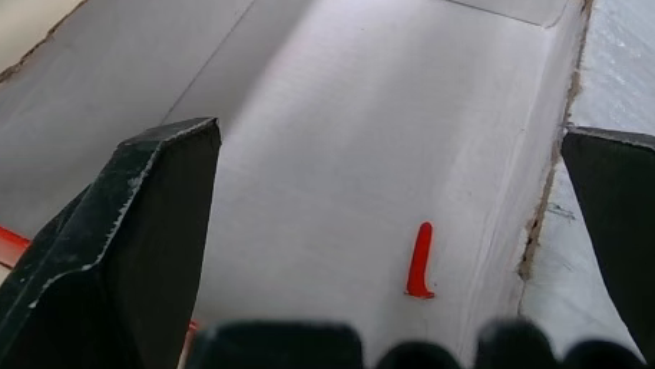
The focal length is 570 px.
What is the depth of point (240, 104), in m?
0.247
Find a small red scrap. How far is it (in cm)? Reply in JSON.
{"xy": [420, 263], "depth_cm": 20.7}
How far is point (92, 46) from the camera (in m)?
0.203
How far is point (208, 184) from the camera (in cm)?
9.6
